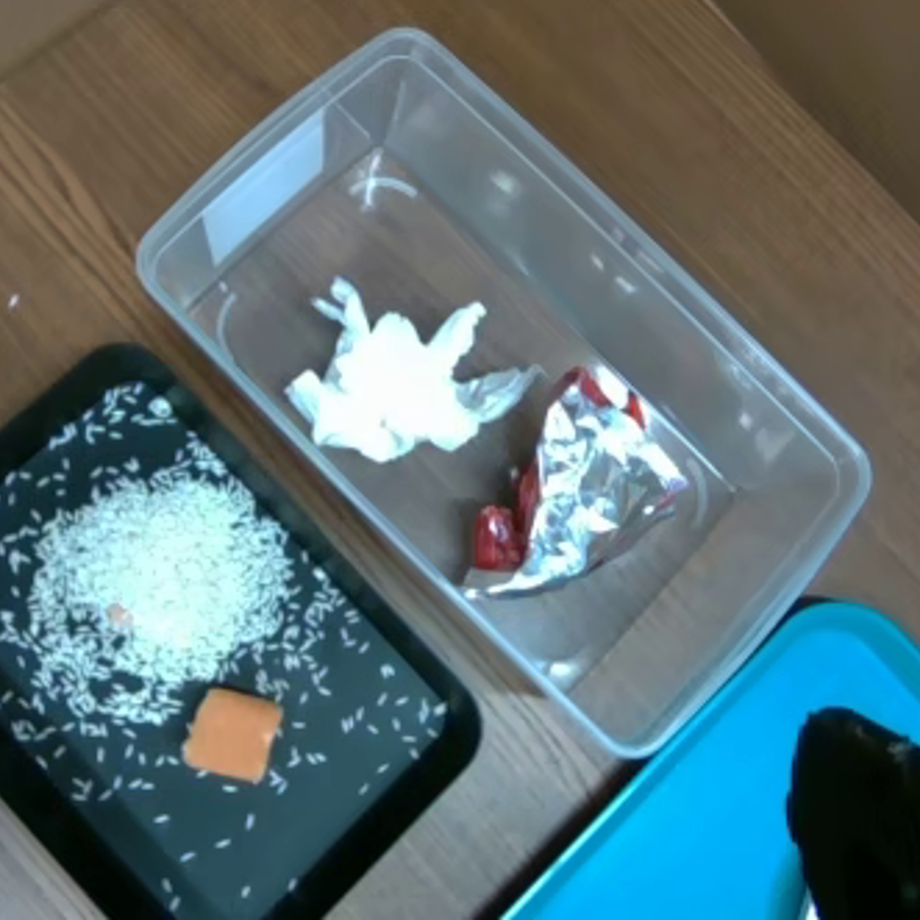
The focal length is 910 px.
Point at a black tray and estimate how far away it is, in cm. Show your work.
Position in the image: (287, 838)
Edge pixels: (8, 805), (316, 528)
Size in pixels = √((316 − 8)² + (805 − 528)²) = 414 px
Real size ≈ 19.9 cm
Depth = focal length × real size / size in pixels = 910 × 19.9 / 414 = 43.7 cm
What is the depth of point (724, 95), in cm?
56.1
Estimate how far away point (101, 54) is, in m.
0.520
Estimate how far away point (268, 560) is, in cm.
47.1
